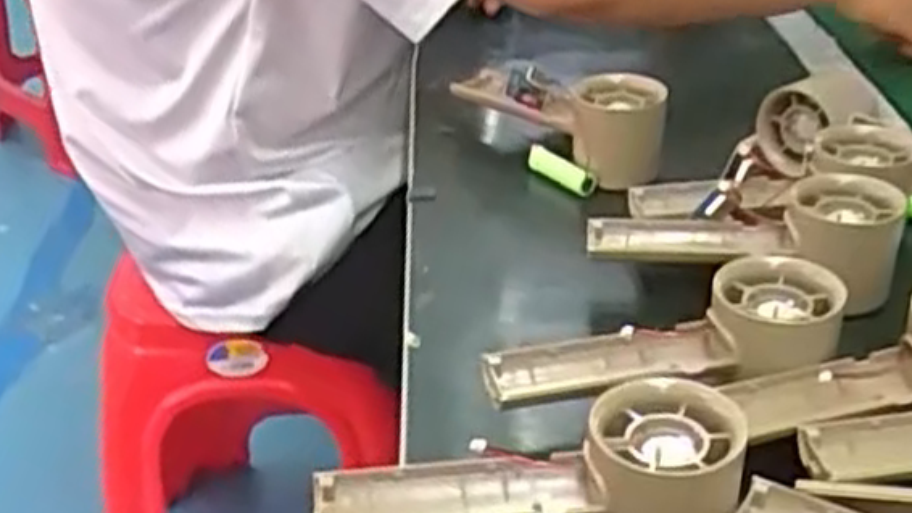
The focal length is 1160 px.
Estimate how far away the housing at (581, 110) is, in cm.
74.8
